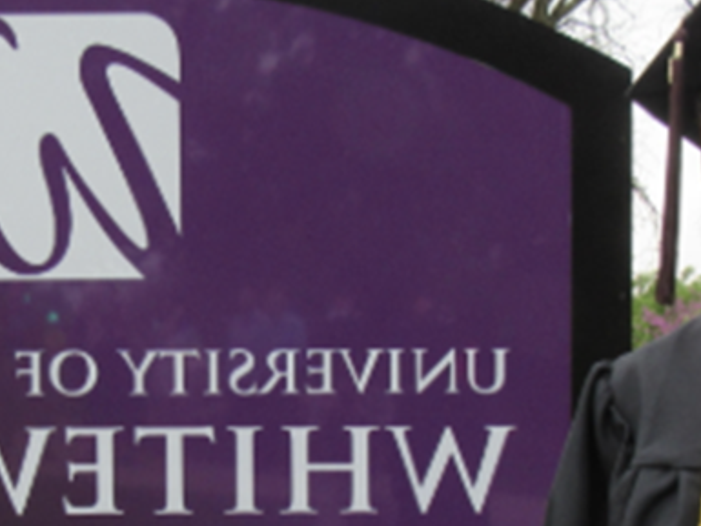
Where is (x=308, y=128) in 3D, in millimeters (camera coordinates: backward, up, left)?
(-3731, 413, 129)

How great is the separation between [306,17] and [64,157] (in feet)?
2.83

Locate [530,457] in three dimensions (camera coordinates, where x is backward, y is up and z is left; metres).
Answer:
(-3.71, -0.60, -0.55)

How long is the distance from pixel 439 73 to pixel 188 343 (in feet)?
3.72

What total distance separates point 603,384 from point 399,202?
2.18m

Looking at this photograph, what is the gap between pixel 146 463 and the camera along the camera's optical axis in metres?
3.71

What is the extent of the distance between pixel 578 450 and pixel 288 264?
7.38ft

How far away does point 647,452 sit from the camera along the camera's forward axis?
1.43 meters

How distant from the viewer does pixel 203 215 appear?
373cm

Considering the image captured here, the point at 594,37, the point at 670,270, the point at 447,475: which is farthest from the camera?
the point at 594,37

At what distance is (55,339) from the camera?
12.2 feet

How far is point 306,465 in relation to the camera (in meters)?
3.71

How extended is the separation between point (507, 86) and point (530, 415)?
1.01 meters

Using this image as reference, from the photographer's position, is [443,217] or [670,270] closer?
[670,270]

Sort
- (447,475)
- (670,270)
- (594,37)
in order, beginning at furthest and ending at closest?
(594,37)
(447,475)
(670,270)

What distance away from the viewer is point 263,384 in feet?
12.2

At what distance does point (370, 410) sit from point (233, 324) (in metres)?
0.50

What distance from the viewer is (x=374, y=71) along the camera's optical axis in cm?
376

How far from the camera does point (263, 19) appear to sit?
12.4 ft

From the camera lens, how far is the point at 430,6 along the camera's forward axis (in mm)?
3784

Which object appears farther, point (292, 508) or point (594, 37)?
point (594, 37)

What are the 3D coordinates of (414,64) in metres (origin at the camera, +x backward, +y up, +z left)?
(-3.76, 0.61, -0.20)

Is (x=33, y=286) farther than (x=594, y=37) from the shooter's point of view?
No
